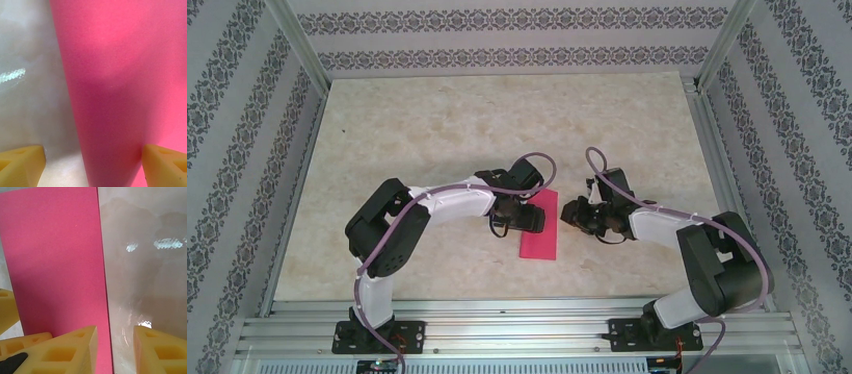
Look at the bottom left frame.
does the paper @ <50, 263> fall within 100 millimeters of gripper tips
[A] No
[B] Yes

B

